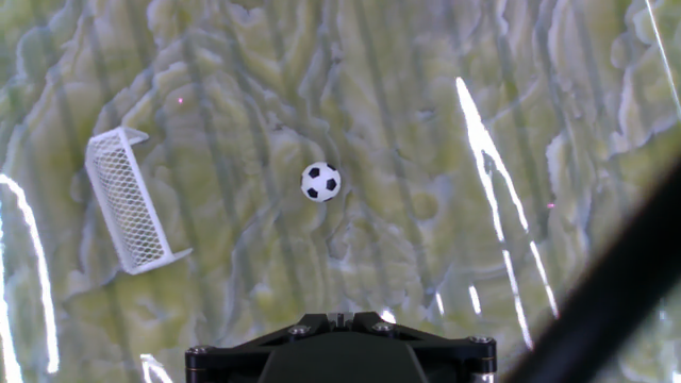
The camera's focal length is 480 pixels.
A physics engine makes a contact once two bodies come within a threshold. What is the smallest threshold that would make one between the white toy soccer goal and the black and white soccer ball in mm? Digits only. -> 101
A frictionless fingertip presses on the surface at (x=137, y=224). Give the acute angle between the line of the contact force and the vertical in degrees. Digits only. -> 26
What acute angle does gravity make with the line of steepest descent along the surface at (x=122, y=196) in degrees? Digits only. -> 83
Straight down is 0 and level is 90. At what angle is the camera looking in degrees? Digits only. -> 2
